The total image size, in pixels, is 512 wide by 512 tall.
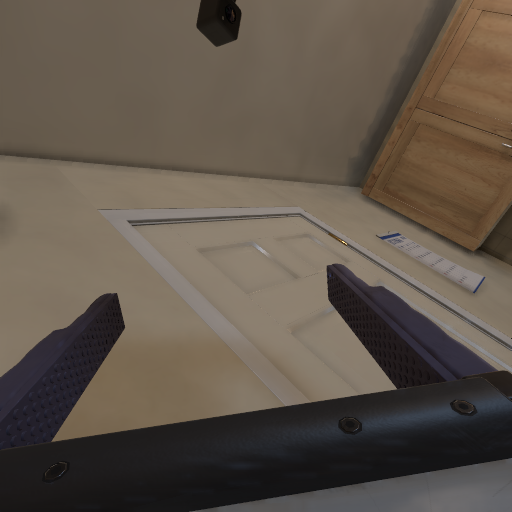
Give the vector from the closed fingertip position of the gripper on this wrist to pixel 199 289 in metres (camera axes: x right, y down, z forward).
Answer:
(-0.100, 0.045, 0.488)

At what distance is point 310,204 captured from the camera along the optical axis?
159.3 cm

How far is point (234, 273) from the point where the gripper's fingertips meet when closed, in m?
0.611

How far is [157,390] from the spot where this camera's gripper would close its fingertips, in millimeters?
298

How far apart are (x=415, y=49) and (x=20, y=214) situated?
2.374 meters

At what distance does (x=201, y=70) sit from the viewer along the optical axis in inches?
44.56

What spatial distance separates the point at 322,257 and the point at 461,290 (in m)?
0.611

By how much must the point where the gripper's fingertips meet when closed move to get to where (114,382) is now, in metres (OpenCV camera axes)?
(-0.164, 0.138, 0.218)

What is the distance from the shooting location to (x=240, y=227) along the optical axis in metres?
1.069

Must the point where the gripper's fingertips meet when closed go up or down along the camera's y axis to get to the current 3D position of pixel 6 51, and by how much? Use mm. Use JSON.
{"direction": "up", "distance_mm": 501}

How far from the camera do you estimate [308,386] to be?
56.4 centimetres

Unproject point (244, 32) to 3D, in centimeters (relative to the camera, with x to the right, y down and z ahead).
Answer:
(-4.1, -79.4, 116.7)

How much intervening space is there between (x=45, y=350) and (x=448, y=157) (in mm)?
2277

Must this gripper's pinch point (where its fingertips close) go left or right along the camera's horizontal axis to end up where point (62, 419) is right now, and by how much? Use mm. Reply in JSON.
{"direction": "left", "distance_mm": 56}

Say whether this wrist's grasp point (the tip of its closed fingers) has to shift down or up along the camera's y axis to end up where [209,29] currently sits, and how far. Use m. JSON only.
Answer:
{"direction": "up", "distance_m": 0.188}

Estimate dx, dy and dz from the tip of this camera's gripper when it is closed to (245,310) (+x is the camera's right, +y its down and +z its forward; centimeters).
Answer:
(-0.3, 8.9, 48.2)

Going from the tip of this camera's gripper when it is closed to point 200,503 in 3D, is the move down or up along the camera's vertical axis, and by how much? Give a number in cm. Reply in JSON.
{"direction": "down", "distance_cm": 1.6}

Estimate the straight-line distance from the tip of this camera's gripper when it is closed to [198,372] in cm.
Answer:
32.3

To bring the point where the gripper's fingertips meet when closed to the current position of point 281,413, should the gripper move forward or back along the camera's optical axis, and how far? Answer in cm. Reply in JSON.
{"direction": "back", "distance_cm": 13.4}

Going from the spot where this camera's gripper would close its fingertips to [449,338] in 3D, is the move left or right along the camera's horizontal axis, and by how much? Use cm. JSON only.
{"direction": "right", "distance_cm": 8.5}
